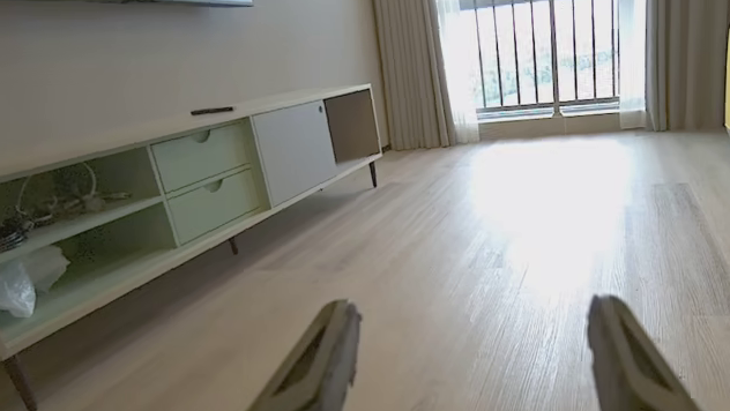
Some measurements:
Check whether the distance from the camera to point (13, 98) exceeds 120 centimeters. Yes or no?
yes
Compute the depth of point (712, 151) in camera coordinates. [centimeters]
240.6 centimeters from the camera.
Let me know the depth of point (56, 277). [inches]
57.5 inches, roughly.
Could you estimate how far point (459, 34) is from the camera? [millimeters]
Depth: 3583 millimeters.
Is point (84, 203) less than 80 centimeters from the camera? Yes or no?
no
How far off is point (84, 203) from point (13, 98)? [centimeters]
Around 35.3 centimeters, point to point.
